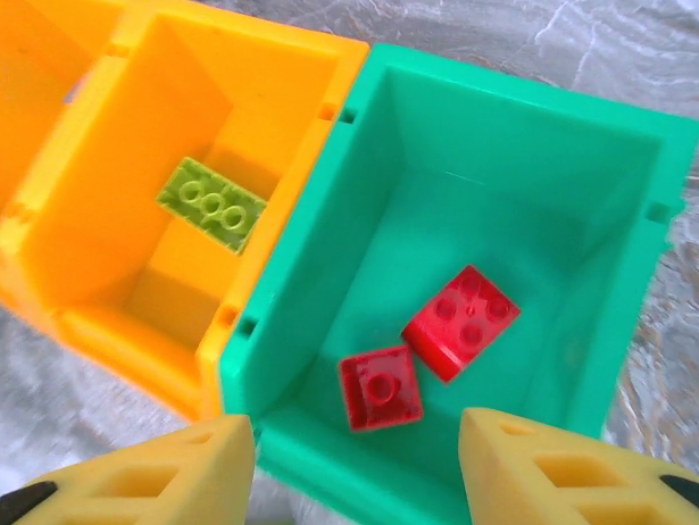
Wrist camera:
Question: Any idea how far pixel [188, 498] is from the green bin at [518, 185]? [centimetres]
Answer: about 18.8 cm

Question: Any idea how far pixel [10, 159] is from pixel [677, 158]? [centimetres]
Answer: about 36.2 cm

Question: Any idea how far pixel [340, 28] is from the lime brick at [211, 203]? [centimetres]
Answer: about 14.1 cm

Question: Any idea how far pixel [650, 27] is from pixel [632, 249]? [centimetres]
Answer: about 17.2 cm

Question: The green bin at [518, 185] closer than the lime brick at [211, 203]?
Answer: yes

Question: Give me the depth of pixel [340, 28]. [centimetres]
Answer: about 28.2 cm

